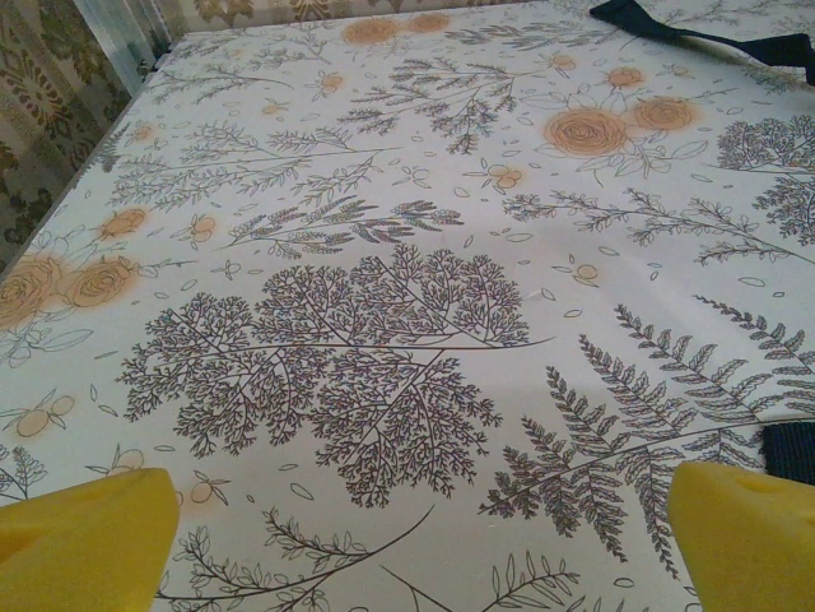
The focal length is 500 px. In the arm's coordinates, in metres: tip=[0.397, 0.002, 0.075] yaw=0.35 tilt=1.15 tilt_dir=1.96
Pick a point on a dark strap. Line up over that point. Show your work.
Dark strap: pixel (791, 50)
Where the gripper would land: (442, 562)
Offset right in the picture ≈ 0.188 m
Offset up in the picture ≈ 0.223 m
Picture right, in the arm's axes = (cos(yaw), sin(yaw)) = (cos(0.35), sin(0.35)) = (0.939, 0.343)
Picture up, in the arm's axes = (-sin(yaw), cos(yaw)) = (-0.343, 0.939)
Move = offset right × picture right + offset up × picture up = 0.188 × (0.939, 0.343) + 0.223 × (-0.343, 0.939) = (0.100, 0.274) m
New position = tip + move = (0.397, 0.002) + (0.100, 0.274) = (0.497, 0.276) m
Length of the move = √(0.100² + 0.274²) = 0.292 m
Lined up to begin with (within 0.02 m)? 0.292 ≥ 0.02, so no
